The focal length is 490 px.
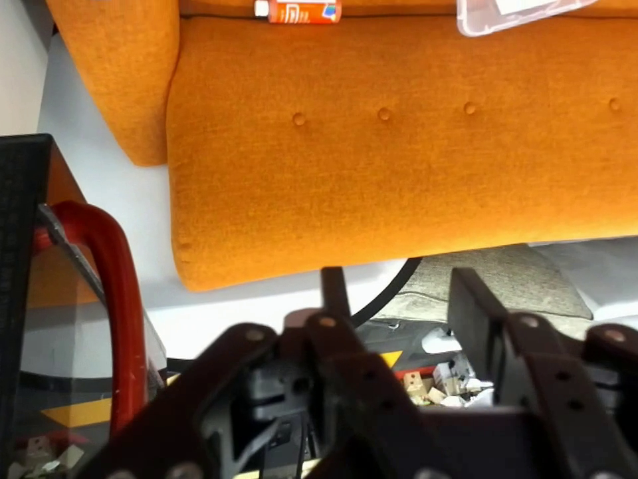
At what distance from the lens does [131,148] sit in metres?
1.033

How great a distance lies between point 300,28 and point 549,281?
84.7 centimetres

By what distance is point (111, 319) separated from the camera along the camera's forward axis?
0.259 meters

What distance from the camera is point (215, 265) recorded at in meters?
0.958

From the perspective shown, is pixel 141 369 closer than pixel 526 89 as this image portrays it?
Yes

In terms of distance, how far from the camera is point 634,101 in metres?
1.049

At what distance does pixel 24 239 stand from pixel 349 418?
0.228 metres

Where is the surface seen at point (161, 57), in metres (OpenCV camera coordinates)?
(-0.283, -0.328, 0.878)

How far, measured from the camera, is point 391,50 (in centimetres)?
100.6

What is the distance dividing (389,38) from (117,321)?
923mm

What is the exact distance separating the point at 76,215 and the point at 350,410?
24.4 centimetres

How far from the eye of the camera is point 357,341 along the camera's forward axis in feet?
0.382

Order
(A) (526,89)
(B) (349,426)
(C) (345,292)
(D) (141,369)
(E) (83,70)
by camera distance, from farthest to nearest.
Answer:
(A) (526,89)
(E) (83,70)
(D) (141,369)
(C) (345,292)
(B) (349,426)

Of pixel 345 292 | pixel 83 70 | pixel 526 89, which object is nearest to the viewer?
pixel 345 292

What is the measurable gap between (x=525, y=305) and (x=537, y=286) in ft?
0.232

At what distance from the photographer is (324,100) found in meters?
0.965

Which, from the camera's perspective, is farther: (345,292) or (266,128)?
(266,128)

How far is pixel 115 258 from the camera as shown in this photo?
0.273 meters

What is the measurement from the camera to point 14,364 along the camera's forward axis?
0.225 meters

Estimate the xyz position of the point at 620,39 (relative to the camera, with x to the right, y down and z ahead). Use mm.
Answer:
(661, -439, 1082)

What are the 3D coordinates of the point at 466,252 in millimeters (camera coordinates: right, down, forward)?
(344, 30, 1146)

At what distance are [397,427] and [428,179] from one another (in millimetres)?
921

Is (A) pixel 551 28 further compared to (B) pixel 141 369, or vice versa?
(A) pixel 551 28
